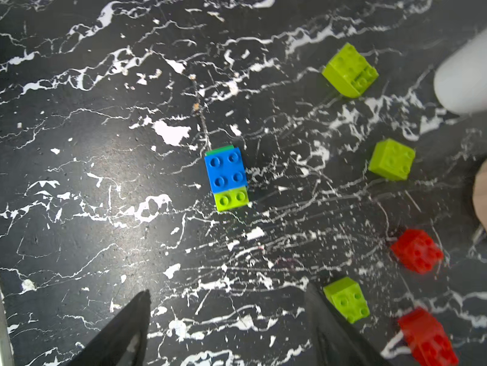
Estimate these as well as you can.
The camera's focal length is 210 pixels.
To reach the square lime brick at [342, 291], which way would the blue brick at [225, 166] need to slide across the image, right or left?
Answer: right
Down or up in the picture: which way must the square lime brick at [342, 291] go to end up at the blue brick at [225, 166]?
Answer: up
